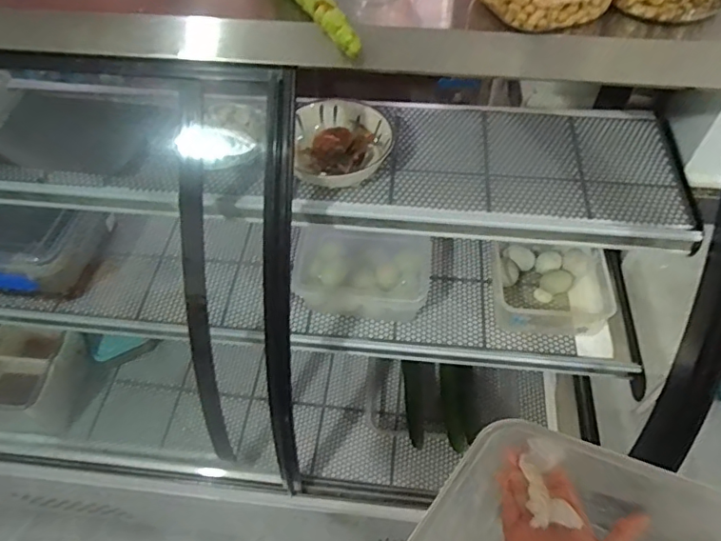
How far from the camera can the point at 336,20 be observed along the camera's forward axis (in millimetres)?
637

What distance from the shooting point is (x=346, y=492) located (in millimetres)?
1078

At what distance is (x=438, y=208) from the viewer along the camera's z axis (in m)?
0.827

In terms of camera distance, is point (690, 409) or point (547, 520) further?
point (690, 409)

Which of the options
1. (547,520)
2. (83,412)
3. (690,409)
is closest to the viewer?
(547,520)

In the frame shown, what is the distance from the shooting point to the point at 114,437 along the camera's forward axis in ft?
3.701

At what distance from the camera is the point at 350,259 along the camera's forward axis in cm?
102.4

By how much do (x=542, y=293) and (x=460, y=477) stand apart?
633 mm

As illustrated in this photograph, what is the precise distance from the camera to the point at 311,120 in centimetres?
89.2

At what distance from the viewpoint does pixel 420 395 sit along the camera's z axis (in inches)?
43.98

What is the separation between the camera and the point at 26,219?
943mm

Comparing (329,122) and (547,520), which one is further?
(329,122)

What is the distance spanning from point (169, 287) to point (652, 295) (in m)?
0.950

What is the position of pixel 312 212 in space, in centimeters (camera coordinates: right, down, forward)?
(-7.3, -8.8, 82.6)

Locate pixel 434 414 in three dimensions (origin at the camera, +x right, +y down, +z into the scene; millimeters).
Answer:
(152, 298, 1124)

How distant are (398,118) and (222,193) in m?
0.344

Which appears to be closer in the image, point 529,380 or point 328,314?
point 328,314

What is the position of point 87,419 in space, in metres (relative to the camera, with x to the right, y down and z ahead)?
(-0.577, 0.315, 1.150)

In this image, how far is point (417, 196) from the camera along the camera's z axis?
846 millimetres

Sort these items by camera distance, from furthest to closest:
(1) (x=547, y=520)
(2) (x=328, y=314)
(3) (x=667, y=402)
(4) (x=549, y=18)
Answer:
(2) (x=328, y=314) → (3) (x=667, y=402) → (4) (x=549, y=18) → (1) (x=547, y=520)

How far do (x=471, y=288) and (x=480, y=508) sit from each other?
1.958 feet

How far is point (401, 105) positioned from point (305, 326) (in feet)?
1.441

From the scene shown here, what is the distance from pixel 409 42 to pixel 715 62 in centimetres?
37.2
